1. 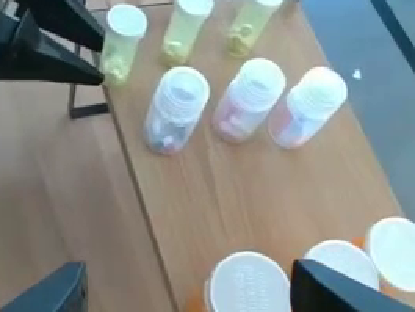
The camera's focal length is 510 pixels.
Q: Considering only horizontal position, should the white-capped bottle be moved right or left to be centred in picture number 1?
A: left
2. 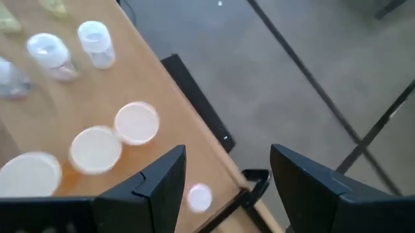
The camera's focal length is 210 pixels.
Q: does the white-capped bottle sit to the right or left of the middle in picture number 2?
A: left
